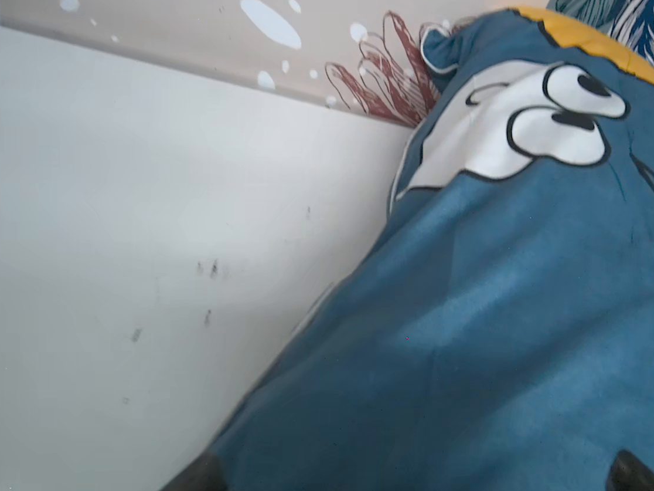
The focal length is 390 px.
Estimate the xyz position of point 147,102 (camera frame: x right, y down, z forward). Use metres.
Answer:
(-0.156, -0.123, 0.404)

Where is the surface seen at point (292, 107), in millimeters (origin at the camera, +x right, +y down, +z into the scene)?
(-31, -137, 437)

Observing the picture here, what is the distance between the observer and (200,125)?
39.8cm

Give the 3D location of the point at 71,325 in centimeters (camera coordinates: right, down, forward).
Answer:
(-14.7, 4.5, 27.5)

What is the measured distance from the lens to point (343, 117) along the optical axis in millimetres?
443

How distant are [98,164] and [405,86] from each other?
0.314 m

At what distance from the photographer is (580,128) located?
0.693 ft

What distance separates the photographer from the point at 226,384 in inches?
10.35

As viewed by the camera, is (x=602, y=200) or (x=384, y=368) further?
(x=602, y=200)

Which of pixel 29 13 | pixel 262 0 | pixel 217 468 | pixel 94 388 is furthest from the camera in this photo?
pixel 29 13

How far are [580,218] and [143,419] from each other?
0.257 m

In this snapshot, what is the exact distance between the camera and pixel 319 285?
1.024ft

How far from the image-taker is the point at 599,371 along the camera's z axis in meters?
0.128

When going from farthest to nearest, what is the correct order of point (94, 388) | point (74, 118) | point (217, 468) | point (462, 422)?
point (74, 118) → point (94, 388) → point (462, 422) → point (217, 468)

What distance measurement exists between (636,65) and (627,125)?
0.111 meters

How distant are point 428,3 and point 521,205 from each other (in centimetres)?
31.3

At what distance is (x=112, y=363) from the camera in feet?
0.866

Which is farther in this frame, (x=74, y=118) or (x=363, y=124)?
(x=363, y=124)

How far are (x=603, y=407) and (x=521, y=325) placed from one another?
0.127 ft

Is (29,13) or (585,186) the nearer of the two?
(585,186)

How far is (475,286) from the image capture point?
0.514 ft

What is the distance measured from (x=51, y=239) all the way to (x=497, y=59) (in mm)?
339

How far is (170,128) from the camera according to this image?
390 mm
